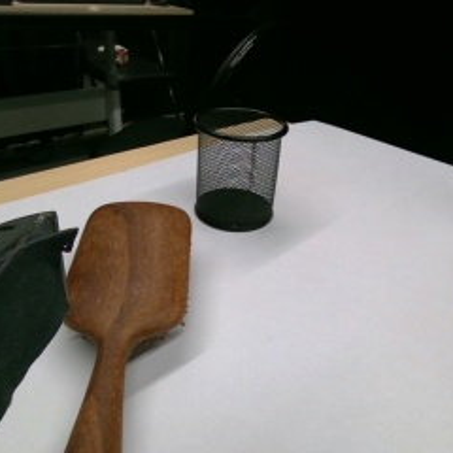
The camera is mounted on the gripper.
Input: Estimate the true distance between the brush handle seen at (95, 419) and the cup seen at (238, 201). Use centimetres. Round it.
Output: 24 centimetres
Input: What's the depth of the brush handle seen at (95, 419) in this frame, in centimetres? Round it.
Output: 20 centimetres
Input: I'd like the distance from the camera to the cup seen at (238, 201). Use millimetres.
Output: 392 millimetres
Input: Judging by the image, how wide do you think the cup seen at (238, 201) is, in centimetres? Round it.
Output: 7 centimetres
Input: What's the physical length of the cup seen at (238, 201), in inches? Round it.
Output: 5 inches
